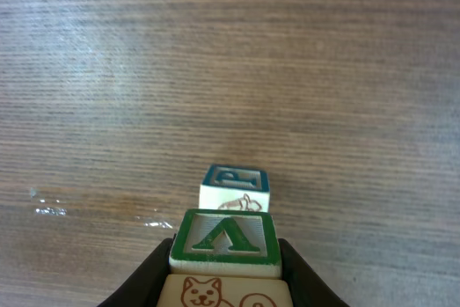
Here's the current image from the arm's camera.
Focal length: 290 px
which closer to fingertip, the green-letter cube near <228, 235> or the tower near <235, 188>
1: the green-letter cube
2: the tower
1: the green-letter cube
